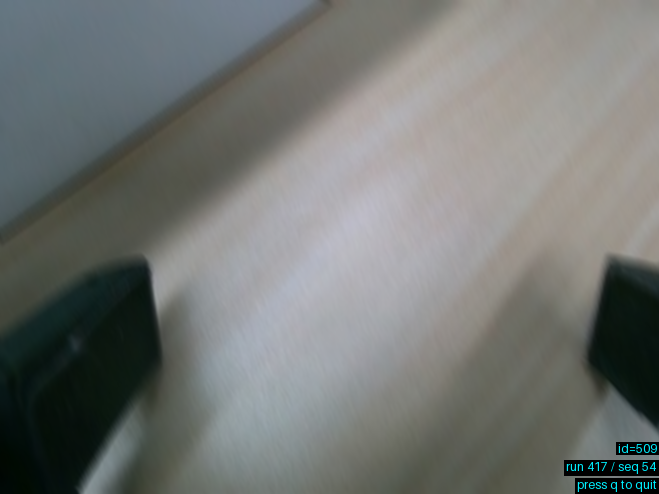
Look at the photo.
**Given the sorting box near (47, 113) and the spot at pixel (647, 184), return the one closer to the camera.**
the sorting box near (47, 113)

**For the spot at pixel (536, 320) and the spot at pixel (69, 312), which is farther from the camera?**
the spot at pixel (536, 320)

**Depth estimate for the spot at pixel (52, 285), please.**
about 10.2 cm

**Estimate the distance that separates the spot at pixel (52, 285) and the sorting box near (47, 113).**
about 3.9 cm

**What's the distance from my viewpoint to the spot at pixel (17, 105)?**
about 8.2 cm

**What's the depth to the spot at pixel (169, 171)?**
about 11.4 cm

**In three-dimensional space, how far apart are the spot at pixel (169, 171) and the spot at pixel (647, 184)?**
about 12.4 cm

